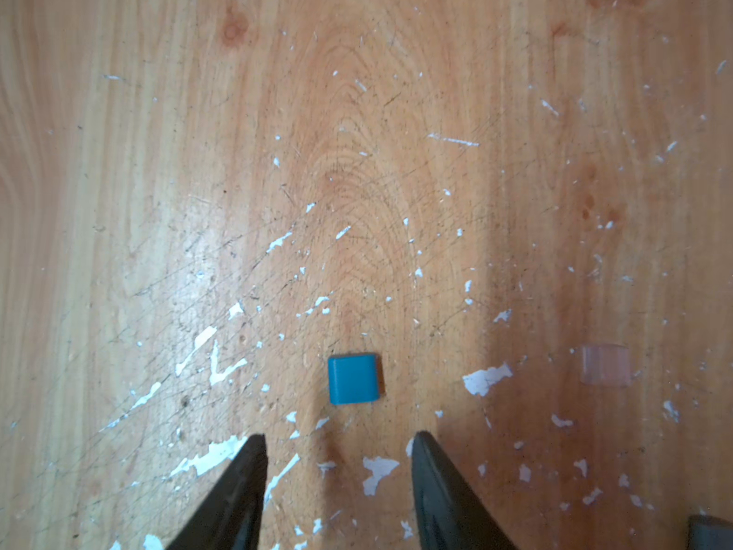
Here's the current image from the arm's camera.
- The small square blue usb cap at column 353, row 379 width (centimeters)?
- About 2.1 centimeters.
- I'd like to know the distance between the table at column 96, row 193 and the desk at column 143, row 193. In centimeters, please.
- About 2.1 centimeters.
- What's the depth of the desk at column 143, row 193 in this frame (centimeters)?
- About 13.3 centimeters.
